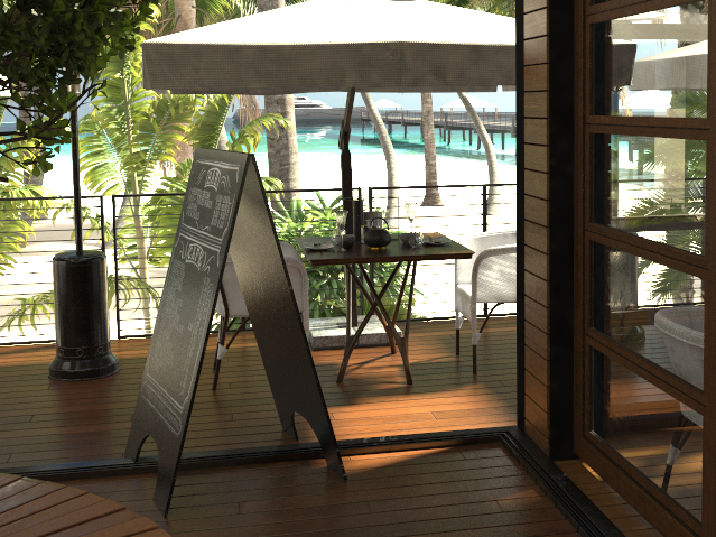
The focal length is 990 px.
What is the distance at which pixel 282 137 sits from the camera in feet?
42.2

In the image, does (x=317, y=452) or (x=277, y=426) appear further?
(x=277, y=426)

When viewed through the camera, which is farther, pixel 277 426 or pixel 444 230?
pixel 444 230

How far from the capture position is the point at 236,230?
4.49 metres

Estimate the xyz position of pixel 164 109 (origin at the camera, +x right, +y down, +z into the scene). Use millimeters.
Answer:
(-2369, -1952, 12246)

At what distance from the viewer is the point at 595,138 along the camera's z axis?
402cm

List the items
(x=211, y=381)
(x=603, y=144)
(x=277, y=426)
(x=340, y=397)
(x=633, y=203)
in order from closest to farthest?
(x=633, y=203), (x=603, y=144), (x=277, y=426), (x=340, y=397), (x=211, y=381)

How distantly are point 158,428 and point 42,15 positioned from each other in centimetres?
312

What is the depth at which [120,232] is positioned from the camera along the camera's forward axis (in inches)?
539

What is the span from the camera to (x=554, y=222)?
13.9 ft

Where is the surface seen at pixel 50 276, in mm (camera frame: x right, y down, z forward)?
(-6703, 145, 22393)

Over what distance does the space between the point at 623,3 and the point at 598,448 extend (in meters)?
1.83

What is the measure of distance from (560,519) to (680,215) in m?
1.28

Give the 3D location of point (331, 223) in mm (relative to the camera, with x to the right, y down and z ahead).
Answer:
(-308, -521, 11531)

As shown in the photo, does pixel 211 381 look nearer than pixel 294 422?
No

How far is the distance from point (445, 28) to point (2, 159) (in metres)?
7.07

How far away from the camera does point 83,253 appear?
5968 millimetres

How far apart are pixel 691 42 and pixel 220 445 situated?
9.34ft

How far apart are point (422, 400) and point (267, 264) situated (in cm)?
153

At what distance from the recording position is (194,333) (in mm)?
4088

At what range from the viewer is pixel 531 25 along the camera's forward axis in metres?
4.29

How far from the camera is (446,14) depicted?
206 inches

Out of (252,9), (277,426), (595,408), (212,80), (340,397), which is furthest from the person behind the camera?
(252,9)
